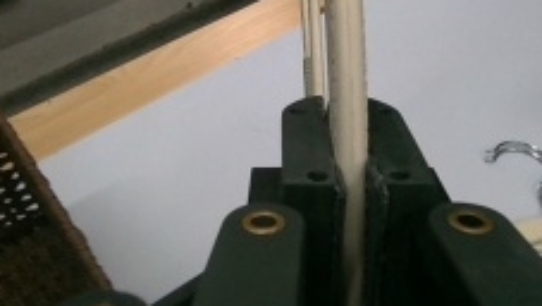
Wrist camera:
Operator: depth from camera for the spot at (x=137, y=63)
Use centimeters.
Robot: 57.0 cm.
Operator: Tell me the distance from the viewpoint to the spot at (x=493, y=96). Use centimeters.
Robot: 48.9 cm.
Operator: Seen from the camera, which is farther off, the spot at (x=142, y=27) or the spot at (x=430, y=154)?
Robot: The spot at (x=142, y=27).
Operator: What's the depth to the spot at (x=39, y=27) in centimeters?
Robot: 163.5 cm.
